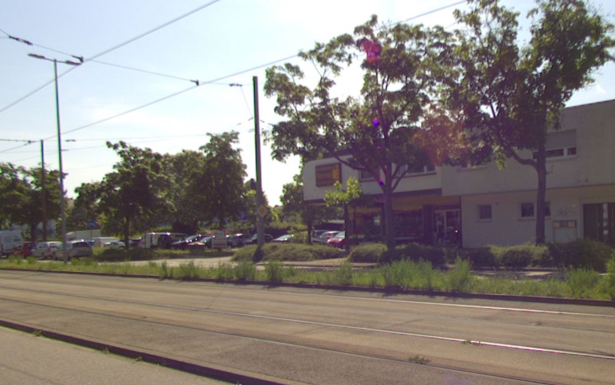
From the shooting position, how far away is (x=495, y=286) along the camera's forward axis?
12314 mm

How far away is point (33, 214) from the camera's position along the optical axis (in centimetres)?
6216

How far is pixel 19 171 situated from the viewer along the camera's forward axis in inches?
2558

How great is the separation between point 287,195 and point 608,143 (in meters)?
47.5

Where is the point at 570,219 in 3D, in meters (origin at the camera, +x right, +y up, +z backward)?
(13.73, -1.31, -29.43)

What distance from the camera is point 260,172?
35.5 meters

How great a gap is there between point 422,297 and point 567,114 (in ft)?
62.8

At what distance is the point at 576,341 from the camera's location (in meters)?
7.05

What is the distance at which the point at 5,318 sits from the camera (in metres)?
12.7

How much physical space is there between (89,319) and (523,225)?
82.8 feet

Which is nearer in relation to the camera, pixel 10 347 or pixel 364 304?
pixel 10 347

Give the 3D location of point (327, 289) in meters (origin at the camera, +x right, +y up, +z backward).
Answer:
(0.53, -2.43, -15.16)

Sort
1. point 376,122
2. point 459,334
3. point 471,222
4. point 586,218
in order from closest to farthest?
point 459,334 → point 376,122 → point 586,218 → point 471,222

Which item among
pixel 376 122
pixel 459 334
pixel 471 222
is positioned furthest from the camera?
pixel 471 222

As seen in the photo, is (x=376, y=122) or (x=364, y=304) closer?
(x=364, y=304)

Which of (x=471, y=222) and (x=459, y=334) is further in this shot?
(x=471, y=222)

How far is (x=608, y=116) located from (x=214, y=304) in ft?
70.2

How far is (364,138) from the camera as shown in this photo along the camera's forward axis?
1184 inches

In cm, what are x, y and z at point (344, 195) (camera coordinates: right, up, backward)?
(230, -19, -3541)

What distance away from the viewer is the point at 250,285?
17522mm

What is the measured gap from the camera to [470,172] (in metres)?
31.9

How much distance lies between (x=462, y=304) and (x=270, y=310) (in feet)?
12.6

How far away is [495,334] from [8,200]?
64.2 m
